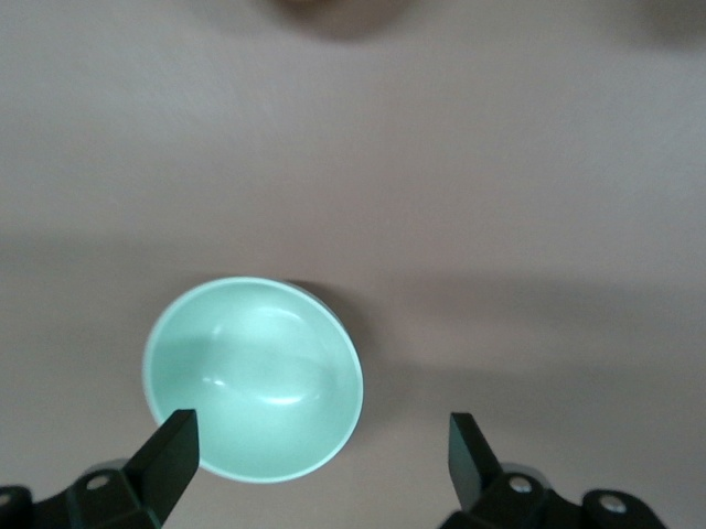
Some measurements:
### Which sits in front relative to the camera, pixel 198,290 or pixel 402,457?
Between pixel 198,290 and pixel 402,457, the one closer to the camera is pixel 198,290.

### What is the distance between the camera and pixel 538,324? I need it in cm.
The picture puts pixel 538,324 at a depth of 29.3 cm.

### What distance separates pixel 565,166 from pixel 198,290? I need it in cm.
Taking depth into account, pixel 565,166 and pixel 198,290 are 24.5 cm apart.

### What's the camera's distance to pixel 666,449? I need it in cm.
The distance from the camera to pixel 666,449 is 30.3 cm.

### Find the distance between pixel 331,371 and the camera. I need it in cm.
Pixel 331,371 appears at a camera distance of 29.4 cm.

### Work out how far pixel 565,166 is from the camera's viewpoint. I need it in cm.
Measured from the camera, pixel 565,166 is 27.3 cm away.

